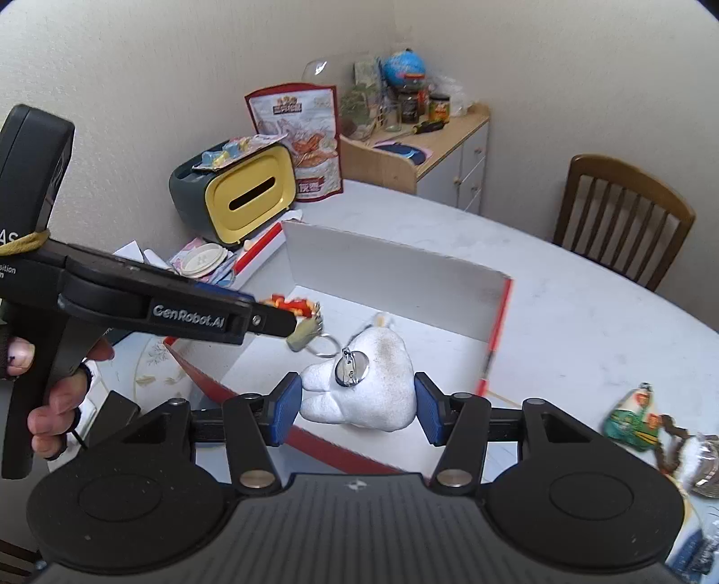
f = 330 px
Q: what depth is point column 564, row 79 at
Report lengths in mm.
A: 703mm
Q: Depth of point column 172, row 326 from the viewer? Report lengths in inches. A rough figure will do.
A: 5in
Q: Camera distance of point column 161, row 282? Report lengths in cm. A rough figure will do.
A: 12cm
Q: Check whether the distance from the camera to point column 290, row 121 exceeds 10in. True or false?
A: true
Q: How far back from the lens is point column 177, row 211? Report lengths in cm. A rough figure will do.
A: 58cm
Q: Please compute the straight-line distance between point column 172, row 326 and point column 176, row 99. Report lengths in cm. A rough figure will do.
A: 58cm
